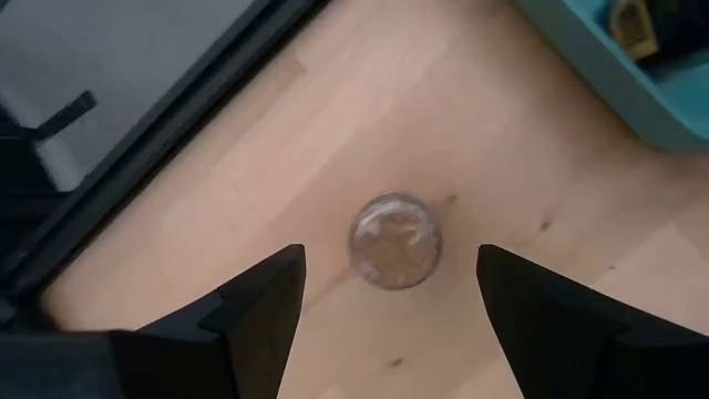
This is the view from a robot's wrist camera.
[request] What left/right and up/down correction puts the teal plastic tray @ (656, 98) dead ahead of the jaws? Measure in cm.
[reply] Right: 10.7 cm / up: 4.6 cm.
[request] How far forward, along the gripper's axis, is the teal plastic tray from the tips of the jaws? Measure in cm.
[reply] 4.9 cm.
